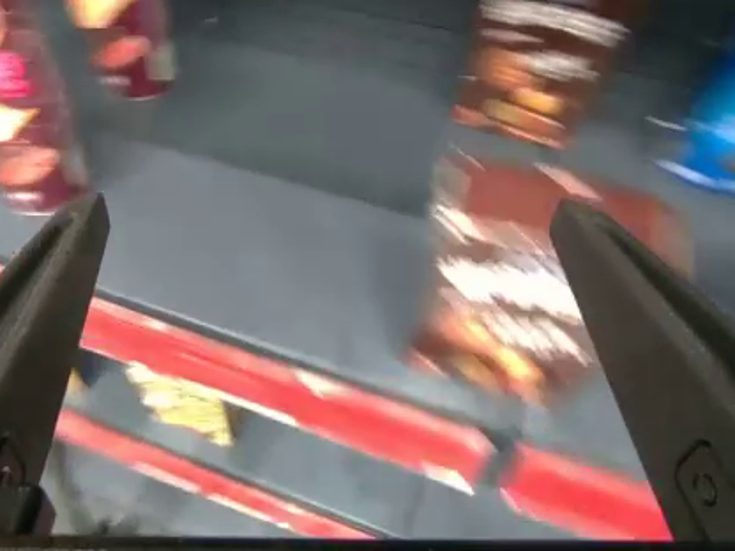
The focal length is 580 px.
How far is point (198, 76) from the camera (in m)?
0.54
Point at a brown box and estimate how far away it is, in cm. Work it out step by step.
Pixel: (560, 9)
Edges: (477, 18), (614, 53)
Span in the image = sqrt((614 - 477)^2 + (53 - 18)^2) = 141 px
Real span ≈ 10.1 cm
Distance from the camera = focal length * real span / span in the image = 580 * 10.1 / 141 = 41.5 cm
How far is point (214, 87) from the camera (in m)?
0.53
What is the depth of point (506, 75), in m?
0.45
